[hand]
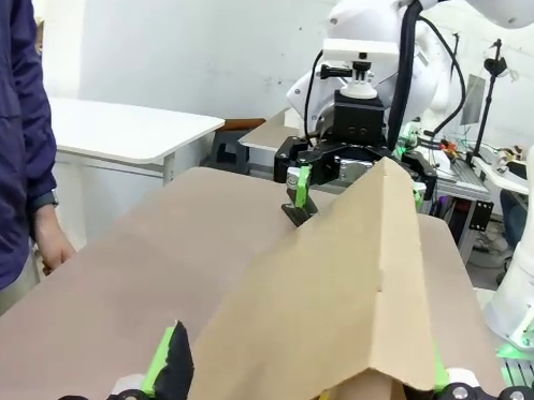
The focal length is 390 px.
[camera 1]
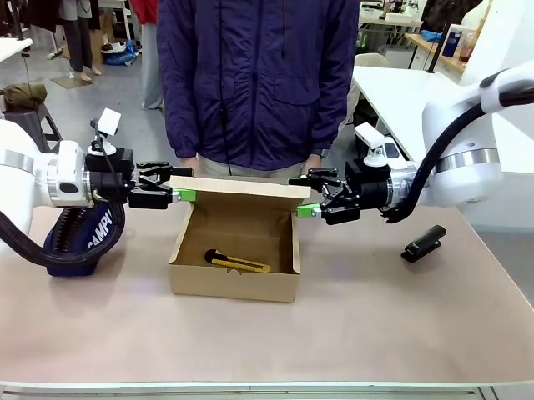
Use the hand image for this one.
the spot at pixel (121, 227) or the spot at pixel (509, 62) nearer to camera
The spot at pixel (121, 227)
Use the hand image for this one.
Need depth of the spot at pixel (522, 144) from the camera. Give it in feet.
9.4 feet
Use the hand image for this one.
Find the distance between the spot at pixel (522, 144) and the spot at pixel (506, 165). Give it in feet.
5.4 feet
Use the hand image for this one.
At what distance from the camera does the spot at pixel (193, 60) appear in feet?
9.1 feet
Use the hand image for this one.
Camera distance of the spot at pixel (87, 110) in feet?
4.3 feet
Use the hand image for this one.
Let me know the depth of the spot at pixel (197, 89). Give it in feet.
9.7 feet
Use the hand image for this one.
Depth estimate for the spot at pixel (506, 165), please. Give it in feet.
5.4 feet
